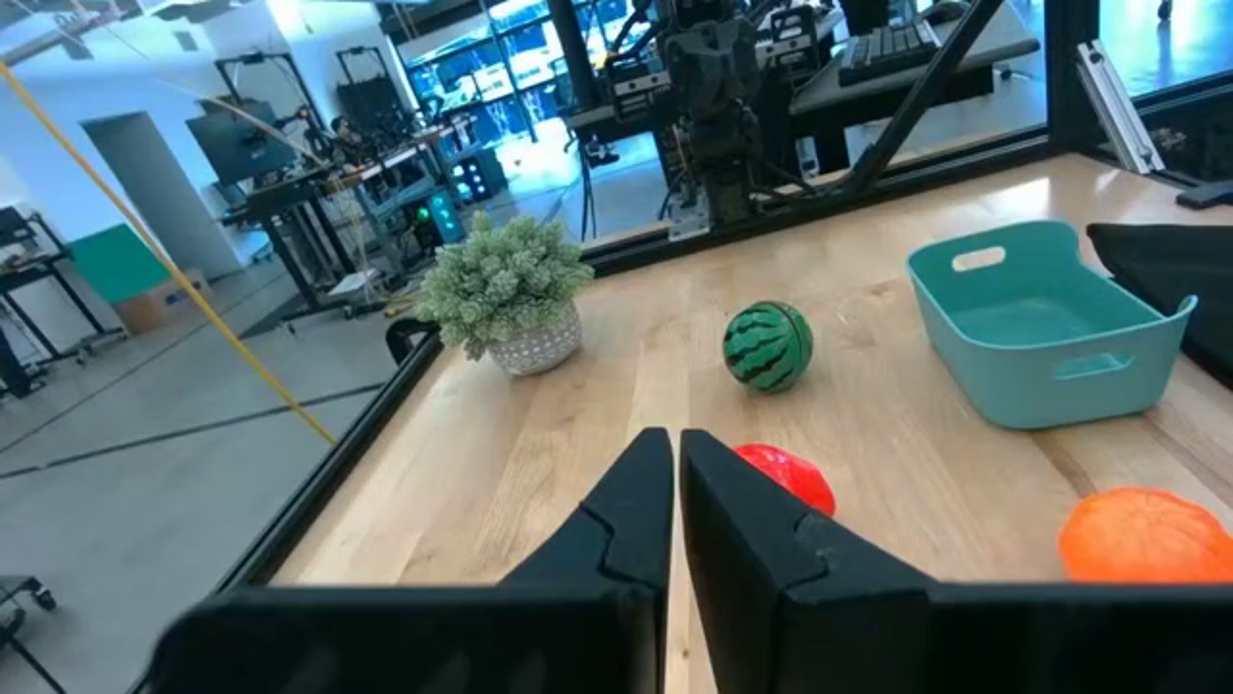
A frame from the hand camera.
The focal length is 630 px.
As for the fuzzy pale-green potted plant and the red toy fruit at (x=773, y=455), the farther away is the fuzzy pale-green potted plant.
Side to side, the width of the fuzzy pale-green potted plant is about 13 centimeters.
